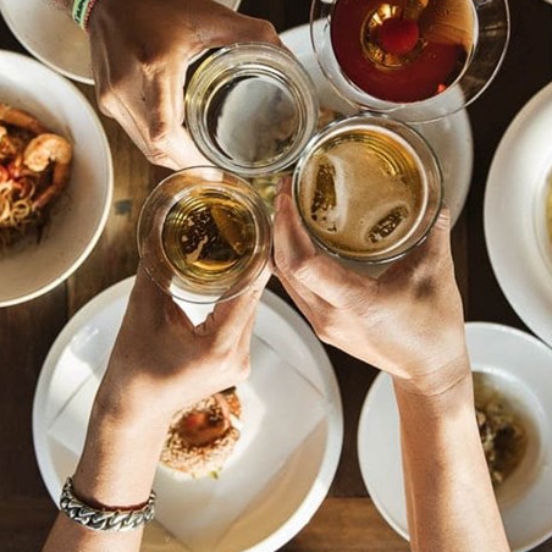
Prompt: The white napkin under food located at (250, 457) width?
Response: 221 millimeters

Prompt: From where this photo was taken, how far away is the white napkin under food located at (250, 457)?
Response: 912 millimeters

